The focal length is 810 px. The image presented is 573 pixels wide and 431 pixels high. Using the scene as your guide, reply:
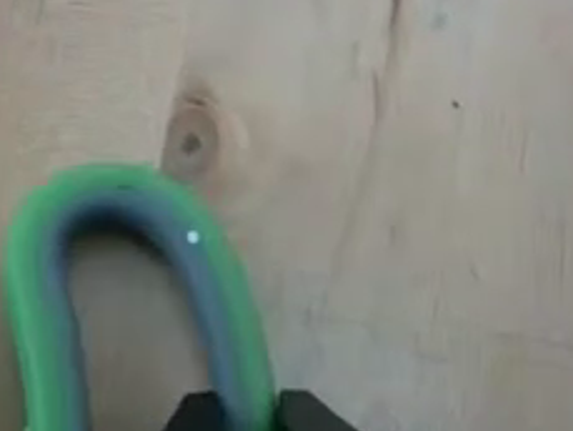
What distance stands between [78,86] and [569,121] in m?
0.067

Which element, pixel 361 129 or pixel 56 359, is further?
pixel 361 129

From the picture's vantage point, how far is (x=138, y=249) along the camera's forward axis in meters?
0.099

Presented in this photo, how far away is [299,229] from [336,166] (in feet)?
0.033

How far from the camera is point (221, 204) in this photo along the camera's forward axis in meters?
0.105

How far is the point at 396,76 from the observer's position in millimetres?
116

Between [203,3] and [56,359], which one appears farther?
[203,3]

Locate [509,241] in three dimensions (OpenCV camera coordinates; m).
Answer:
(0.029, 0.004, 0.113)

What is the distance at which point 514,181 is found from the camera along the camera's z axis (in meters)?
0.115

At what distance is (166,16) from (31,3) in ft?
0.059

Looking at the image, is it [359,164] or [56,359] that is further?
[359,164]

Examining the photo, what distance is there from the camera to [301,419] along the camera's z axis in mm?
93

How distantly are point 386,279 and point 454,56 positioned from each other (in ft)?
0.111

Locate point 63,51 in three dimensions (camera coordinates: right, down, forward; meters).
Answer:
(-0.029, -0.022, 0.106)

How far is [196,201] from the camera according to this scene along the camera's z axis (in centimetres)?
10.0

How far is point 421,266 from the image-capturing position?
0.358ft

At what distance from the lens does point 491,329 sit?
0.357ft

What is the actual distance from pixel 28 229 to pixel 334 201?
4.0 centimetres

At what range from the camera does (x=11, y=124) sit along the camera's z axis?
0.102 meters

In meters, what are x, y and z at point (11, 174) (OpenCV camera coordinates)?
(-0.035, -0.005, 0.100)

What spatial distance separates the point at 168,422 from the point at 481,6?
0.240ft
